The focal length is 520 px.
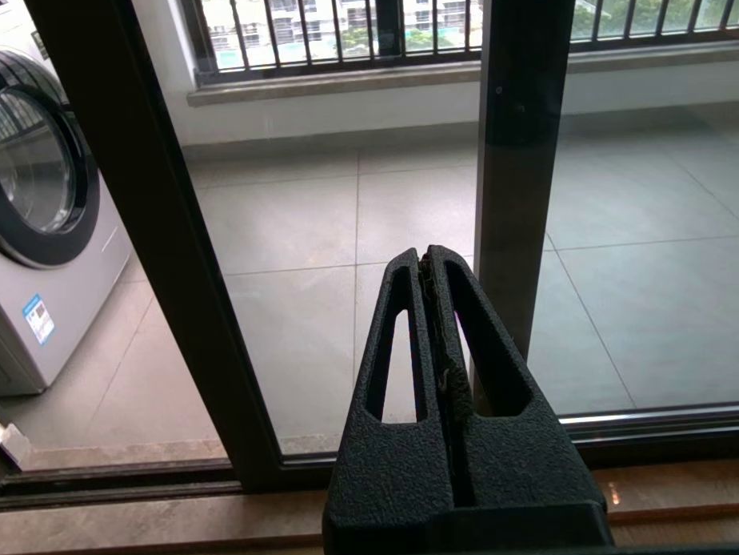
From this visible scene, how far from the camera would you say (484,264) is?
68.0cm

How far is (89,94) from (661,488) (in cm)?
99.7

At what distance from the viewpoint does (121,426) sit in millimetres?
1165

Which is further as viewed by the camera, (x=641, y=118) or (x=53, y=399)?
(x=53, y=399)

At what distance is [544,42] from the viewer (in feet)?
1.65

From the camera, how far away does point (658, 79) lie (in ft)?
1.69

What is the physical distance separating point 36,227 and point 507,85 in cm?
108.5

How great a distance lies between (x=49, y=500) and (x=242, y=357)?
23.02 inches

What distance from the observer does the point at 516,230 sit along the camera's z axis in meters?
0.64

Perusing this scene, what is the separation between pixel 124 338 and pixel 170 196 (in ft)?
3.05

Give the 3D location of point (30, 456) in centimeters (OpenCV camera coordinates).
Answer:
(-72.5, 38.3, 110.2)

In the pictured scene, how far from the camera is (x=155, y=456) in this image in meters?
1.09

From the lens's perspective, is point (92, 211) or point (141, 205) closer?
point (141, 205)

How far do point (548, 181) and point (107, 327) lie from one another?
1251 millimetres

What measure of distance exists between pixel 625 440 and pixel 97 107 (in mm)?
893

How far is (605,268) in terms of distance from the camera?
673mm

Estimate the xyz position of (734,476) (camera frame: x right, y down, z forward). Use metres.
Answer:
(0.617, 0.337, 0.849)

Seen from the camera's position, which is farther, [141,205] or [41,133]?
[41,133]

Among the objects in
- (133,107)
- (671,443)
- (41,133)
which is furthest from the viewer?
(41,133)

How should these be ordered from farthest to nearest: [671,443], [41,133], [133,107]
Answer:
[41,133]
[671,443]
[133,107]

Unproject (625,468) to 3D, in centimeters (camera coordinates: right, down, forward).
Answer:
(44.3, 33.1, 88.0)

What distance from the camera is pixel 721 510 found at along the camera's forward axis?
82.3 centimetres

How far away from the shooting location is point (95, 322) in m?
1.42
